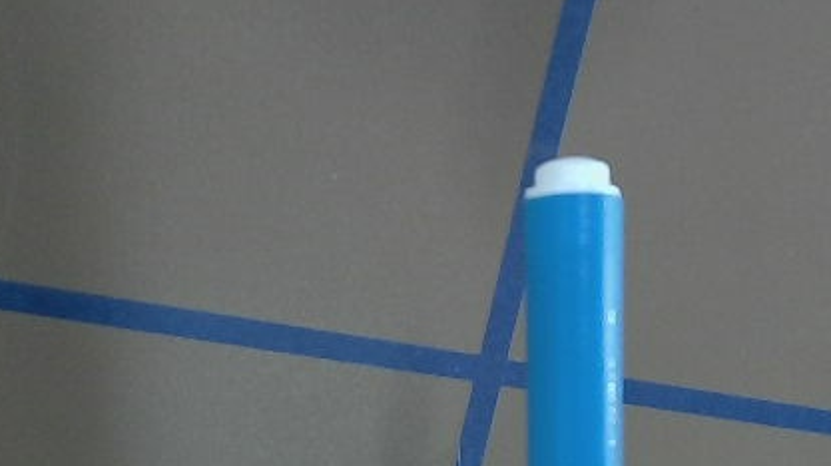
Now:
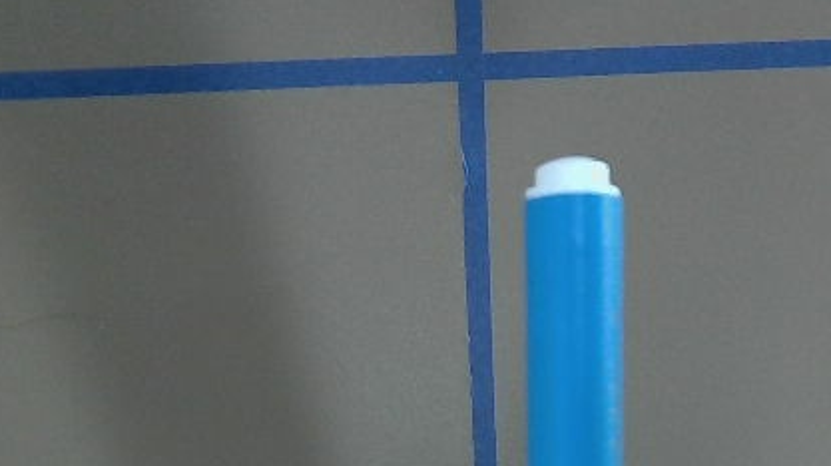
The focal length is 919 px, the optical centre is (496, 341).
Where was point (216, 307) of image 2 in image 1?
out of view
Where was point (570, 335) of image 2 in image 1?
moved
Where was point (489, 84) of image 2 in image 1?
[504, 390]
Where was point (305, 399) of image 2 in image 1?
out of view
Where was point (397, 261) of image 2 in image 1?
out of view
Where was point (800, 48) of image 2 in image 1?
[811, 415]
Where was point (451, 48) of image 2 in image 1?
[475, 349]
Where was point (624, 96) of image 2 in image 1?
[636, 427]
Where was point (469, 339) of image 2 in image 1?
out of view
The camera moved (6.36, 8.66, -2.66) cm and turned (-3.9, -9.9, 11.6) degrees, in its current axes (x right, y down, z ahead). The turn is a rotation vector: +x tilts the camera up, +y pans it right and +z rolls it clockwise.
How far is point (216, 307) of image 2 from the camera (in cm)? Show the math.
Same point in image 1: out of view, so can't triangulate
Depth ~ 37.3 cm
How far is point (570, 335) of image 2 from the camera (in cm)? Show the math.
Same point in image 1: it moved, so can't triangulate
Depth ~ 13.3 cm
